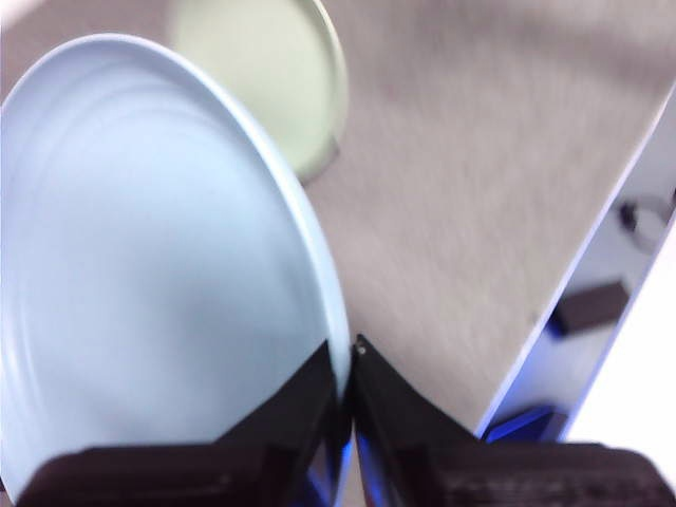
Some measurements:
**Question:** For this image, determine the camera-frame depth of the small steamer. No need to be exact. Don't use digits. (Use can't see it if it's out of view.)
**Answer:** can't see it

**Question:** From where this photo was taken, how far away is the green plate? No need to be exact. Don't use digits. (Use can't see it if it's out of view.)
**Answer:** Four hundred fifty-two millimetres.

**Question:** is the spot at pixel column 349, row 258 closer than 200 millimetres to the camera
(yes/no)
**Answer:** No.

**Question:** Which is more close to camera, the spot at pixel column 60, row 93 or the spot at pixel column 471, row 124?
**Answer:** The spot at pixel column 60, row 93.

